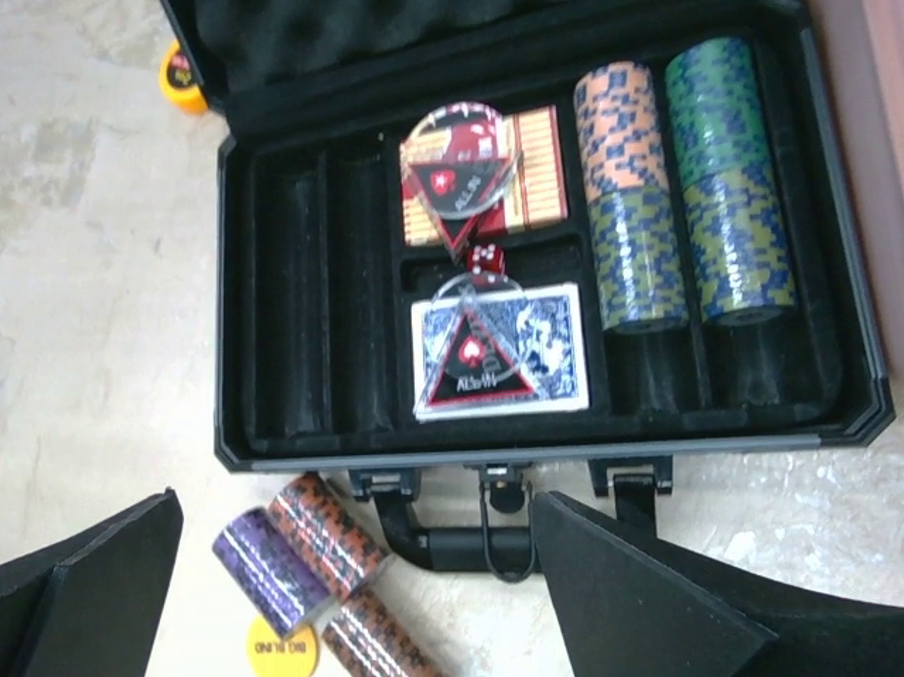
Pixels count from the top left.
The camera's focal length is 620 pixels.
Along the approach direction, how far is the yellow button @ [265, 649] past the fingertips?
(A) 6.9 cm (B) 3.8 cm (C) 12.5 cm (D) 2.1 cm
Answer: A
is the gripper right of the yellow button @ [265, 649]
(A) Yes (B) No
Answer: A
